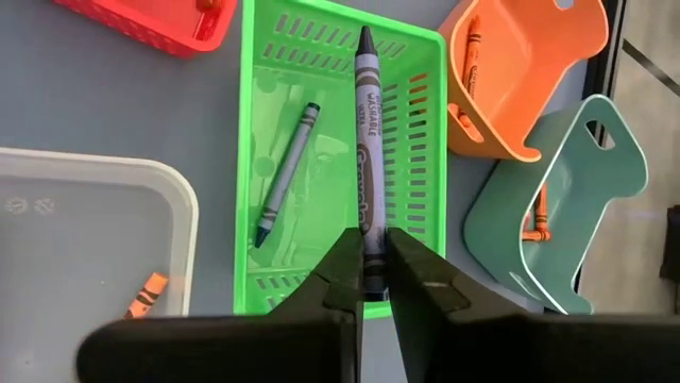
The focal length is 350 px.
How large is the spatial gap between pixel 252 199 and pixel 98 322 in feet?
0.314

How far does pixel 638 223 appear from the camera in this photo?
193.2cm

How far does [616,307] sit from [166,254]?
2351mm

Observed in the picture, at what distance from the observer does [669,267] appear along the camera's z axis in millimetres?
2059

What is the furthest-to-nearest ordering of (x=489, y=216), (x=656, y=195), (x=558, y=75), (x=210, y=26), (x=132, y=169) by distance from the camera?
(x=656, y=195)
(x=558, y=75)
(x=489, y=216)
(x=210, y=26)
(x=132, y=169)

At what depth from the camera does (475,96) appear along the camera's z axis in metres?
0.274

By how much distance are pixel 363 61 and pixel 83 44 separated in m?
0.145

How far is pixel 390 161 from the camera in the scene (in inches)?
8.72

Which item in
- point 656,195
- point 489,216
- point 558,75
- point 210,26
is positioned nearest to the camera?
point 210,26

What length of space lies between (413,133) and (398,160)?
1.9 cm

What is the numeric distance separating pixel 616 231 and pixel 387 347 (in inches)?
85.52

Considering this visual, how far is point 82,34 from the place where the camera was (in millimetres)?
167

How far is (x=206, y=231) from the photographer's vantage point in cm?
19.0

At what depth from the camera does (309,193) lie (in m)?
0.214

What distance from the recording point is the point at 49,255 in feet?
0.524

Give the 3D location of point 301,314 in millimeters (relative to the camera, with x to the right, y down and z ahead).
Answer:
(-6, 21, 59)

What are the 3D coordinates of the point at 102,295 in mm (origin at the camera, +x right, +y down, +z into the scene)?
(-115, 51, 168)

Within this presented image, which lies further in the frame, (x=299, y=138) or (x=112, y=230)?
(x=299, y=138)

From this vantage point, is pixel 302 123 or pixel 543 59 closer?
pixel 302 123

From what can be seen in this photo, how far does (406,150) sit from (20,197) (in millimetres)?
196

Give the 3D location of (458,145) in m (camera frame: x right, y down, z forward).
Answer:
(0.086, -0.033, 0.243)

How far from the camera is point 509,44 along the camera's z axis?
29.2 centimetres

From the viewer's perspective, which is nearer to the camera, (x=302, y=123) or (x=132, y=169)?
(x=132, y=169)
